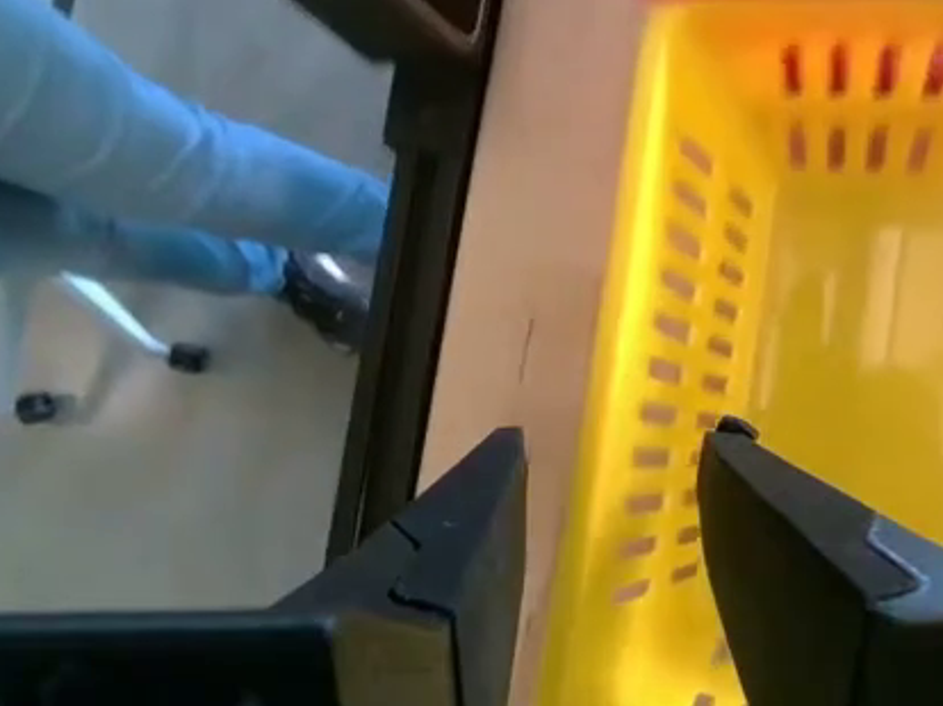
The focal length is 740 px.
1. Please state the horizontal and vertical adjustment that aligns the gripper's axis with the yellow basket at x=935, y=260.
6.0 centimetres right, 2.0 centimetres up.
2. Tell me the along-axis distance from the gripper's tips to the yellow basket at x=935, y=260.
3.6 centimetres.
